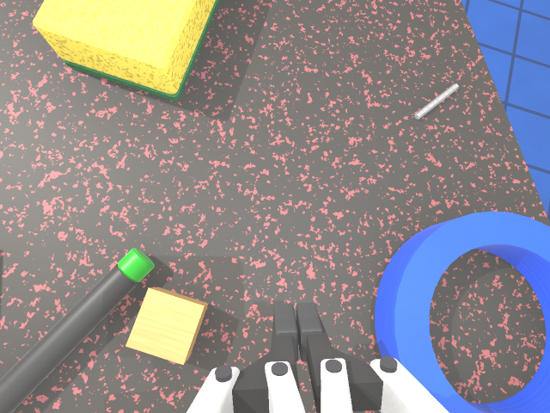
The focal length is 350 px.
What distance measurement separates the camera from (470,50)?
0.213 meters

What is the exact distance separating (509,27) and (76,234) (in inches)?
11.10

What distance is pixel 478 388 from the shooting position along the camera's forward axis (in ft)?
0.564

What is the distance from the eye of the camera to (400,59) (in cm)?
20.8

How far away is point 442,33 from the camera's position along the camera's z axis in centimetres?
21.4

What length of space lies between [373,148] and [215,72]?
9.9 cm

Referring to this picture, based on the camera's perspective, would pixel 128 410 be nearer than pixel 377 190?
Yes

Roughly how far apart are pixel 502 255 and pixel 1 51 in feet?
0.952

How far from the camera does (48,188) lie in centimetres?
17.5

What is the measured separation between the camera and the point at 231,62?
19.8cm

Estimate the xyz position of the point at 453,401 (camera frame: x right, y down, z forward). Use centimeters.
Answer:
(7.5, 8.2, 14.7)

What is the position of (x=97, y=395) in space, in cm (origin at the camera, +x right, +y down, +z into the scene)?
(-8.0, 8.5, 15.7)

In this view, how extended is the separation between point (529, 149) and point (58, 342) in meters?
0.264

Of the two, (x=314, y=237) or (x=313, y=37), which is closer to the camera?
(x=314, y=237)

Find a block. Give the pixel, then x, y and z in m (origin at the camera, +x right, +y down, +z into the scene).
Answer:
[167,324], at (-0.046, 0.051, 0.149)

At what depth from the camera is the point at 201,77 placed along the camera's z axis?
0.637 feet

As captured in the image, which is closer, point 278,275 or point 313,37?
point 278,275

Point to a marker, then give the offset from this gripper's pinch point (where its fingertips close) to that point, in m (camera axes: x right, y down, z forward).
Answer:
[72,329], offset (-0.095, 0.013, 0.022)

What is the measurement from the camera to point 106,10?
161mm
